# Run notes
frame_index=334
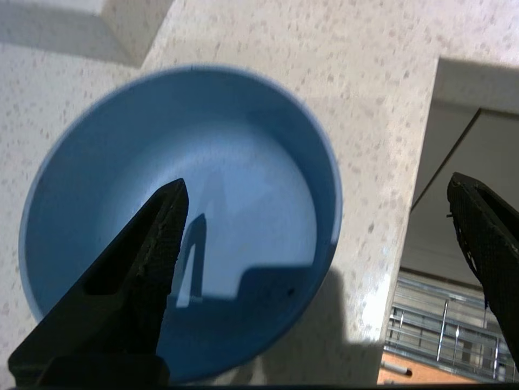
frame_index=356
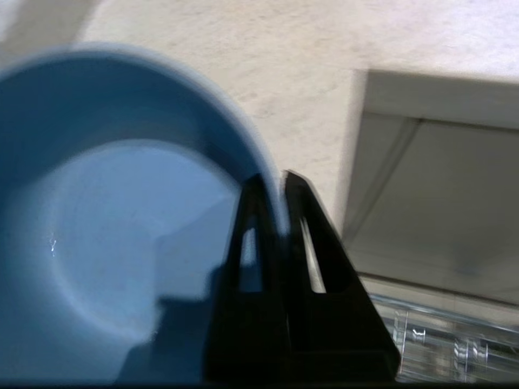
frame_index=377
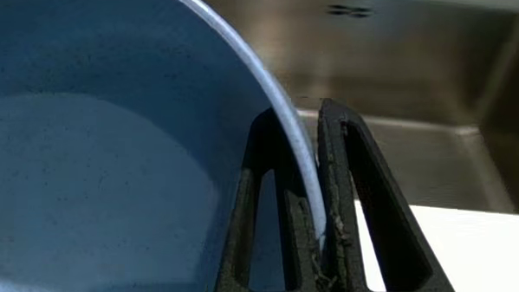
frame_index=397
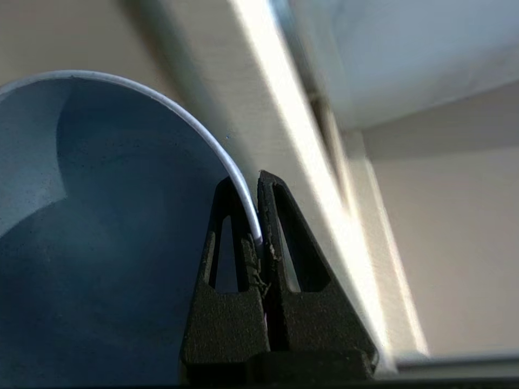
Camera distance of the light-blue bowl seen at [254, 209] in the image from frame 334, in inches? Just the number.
7.5
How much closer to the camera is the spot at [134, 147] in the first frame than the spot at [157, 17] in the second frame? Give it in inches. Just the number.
2.0
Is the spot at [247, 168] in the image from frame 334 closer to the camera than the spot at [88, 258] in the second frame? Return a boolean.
False
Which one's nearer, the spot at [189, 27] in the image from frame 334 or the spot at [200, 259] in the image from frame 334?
spot at [200, 259] in the image from frame 334
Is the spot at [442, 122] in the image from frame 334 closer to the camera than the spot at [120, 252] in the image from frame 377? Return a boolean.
False
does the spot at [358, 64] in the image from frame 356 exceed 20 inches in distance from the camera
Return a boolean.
False
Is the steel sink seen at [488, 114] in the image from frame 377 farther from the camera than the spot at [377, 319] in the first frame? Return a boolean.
True
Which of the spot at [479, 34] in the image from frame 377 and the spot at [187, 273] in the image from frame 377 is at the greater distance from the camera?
spot at [479, 34] in the image from frame 377
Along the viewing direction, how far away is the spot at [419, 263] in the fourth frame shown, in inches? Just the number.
21.2
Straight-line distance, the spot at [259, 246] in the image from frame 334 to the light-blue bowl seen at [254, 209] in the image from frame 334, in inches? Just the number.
0.8
